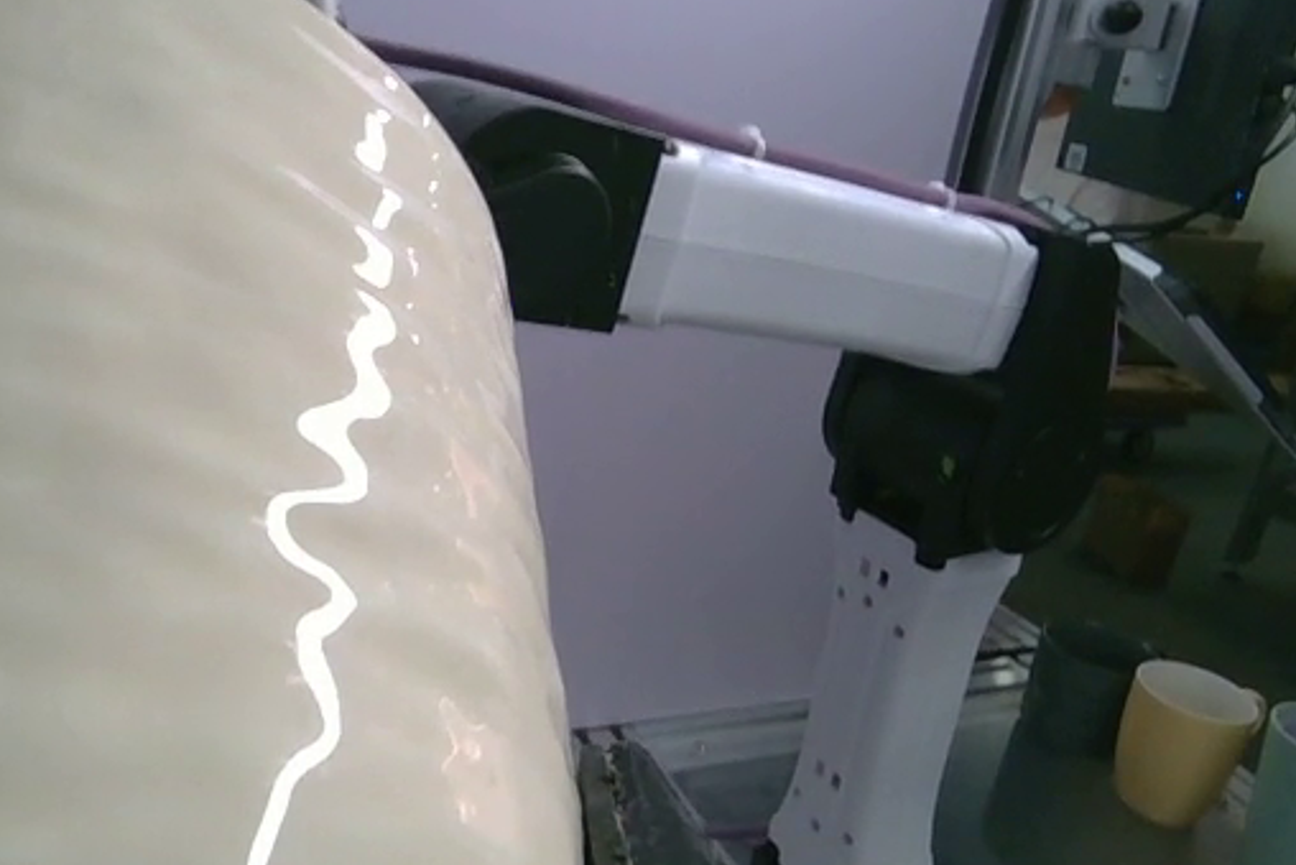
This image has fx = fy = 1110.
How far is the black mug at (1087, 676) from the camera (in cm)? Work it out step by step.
Actual size ≈ 10.8 cm
Edge pixels: (1060, 750), (1105, 628)
Size in pixels = sqrt((1105 - 1060)^2 + (750 - 628)^2) = 130 px
Distance from the camera = focal length * actual size / size in pixels = 1110 * 10.8 / 130 = 92.2 cm
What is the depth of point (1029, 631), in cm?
106.7
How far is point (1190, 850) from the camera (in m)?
0.806
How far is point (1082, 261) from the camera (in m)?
0.388
